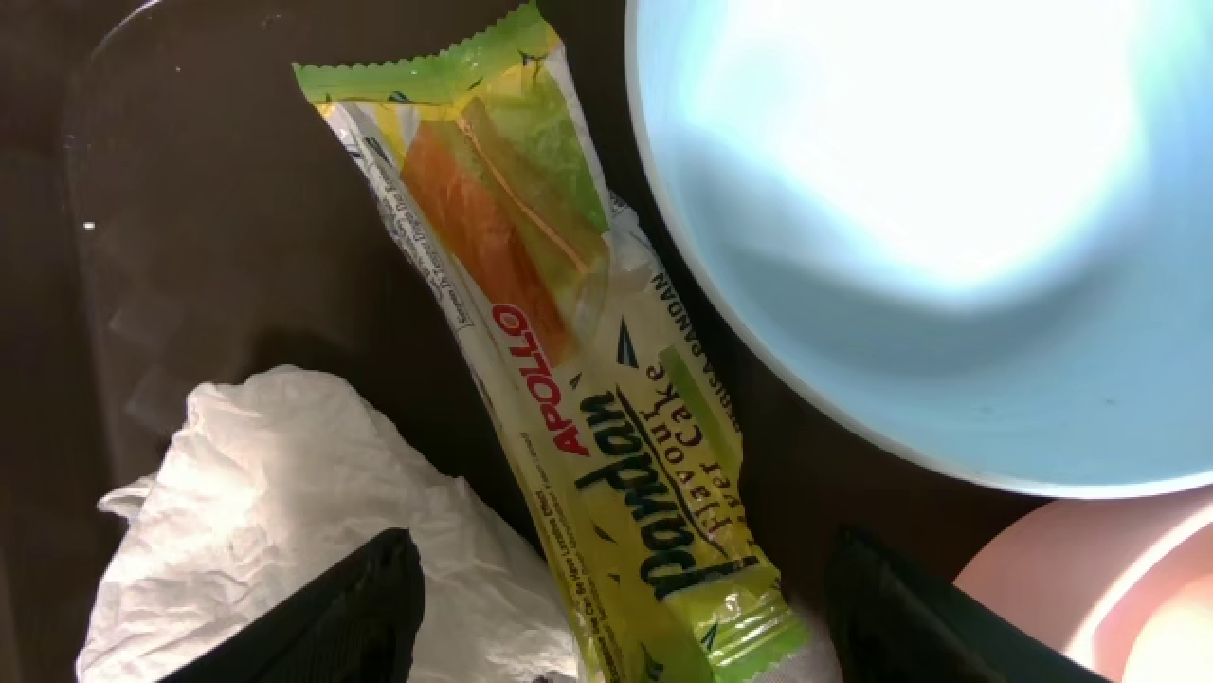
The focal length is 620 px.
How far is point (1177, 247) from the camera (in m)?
0.112
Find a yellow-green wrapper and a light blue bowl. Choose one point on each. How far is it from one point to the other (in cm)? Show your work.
Yellow-green wrapper: at (457, 124), depth ≈ 11.6 cm
Light blue bowl: at (1009, 351), depth ≈ 11.9 cm
Gap in the image plane ≈ 11.5 cm
Depth gap = 11.9 - 11.6 = 0.3 cm
Total distance = √(gap in the image plane² + depth gap²) = √(11.5² + 0.3²) = 11.5 cm
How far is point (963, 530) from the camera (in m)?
0.122
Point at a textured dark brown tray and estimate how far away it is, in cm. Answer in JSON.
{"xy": [234, 274], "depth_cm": 12.6}
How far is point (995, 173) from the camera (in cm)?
12.7
